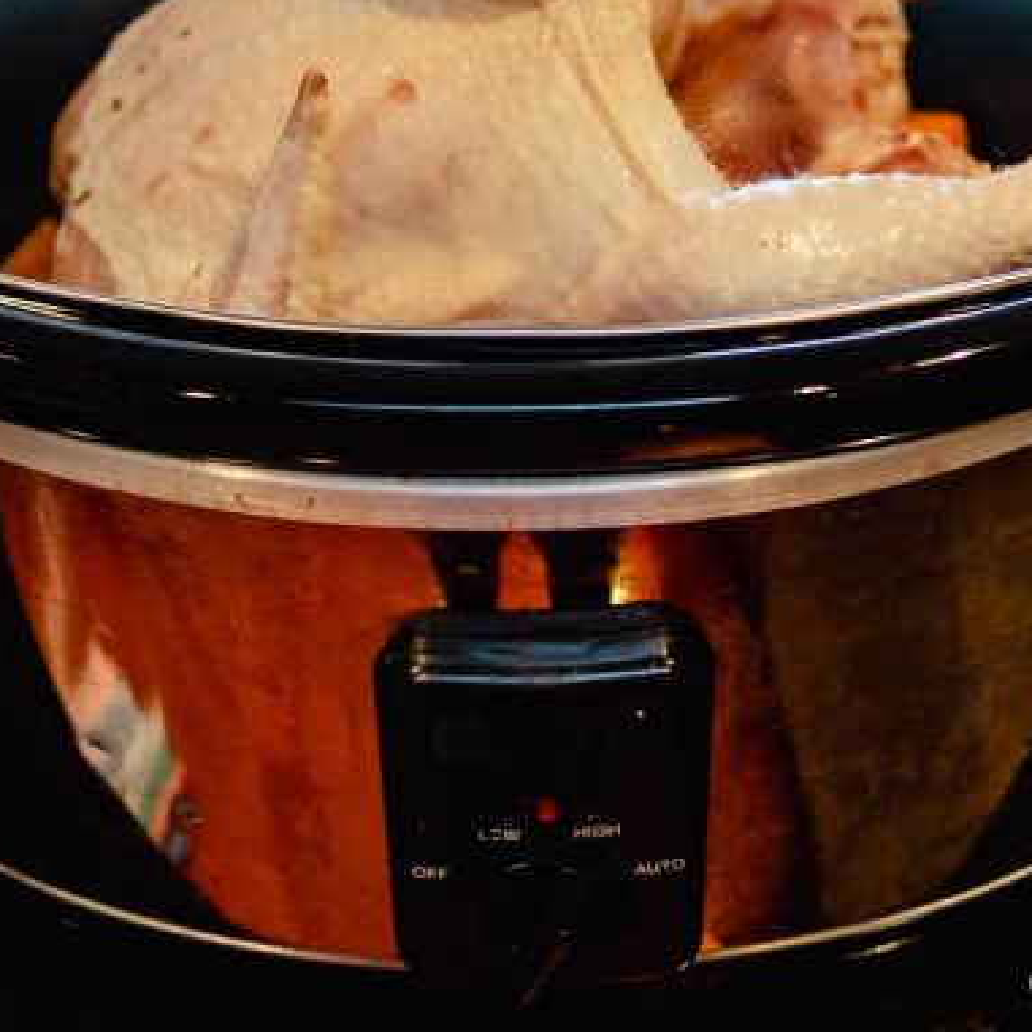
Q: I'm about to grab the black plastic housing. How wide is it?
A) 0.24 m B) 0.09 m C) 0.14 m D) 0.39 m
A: B)
